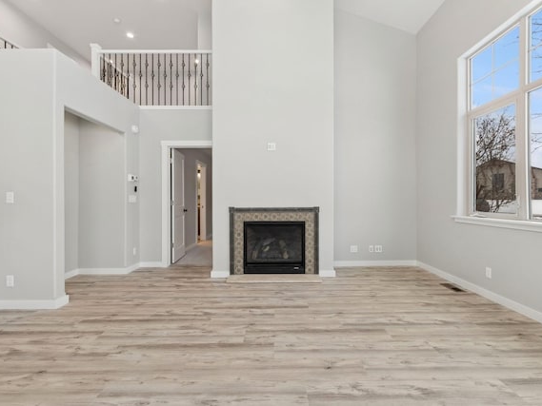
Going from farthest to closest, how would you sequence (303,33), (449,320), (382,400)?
(303,33) > (449,320) > (382,400)

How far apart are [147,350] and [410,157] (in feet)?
16.0

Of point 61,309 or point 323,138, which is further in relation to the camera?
point 323,138

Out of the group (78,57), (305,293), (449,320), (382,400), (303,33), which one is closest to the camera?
(382,400)

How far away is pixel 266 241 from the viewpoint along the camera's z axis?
190 inches

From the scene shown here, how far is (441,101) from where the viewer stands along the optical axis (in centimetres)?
460

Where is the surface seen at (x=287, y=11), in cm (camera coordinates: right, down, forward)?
(25, -290, 468)

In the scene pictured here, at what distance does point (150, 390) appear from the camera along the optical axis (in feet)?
6.31

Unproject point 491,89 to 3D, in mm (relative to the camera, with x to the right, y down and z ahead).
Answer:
(2706, -1387, 3715)

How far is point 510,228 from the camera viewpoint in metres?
3.22

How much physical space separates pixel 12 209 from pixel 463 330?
4599mm

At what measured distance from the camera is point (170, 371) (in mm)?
2128

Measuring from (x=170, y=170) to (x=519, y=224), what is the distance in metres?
5.00

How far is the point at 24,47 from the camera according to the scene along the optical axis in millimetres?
6997

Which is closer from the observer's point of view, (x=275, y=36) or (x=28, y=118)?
(x=28, y=118)

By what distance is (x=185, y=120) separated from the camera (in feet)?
17.7

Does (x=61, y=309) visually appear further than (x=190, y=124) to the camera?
No

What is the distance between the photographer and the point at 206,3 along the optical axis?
6259mm

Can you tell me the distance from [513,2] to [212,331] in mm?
4491

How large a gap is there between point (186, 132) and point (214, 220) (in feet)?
5.75

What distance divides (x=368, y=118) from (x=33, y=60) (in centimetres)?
465

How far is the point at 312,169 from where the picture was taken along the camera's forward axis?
15.4ft

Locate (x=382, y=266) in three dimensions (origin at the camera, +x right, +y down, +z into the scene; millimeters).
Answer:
(1925, 1099, 5279)
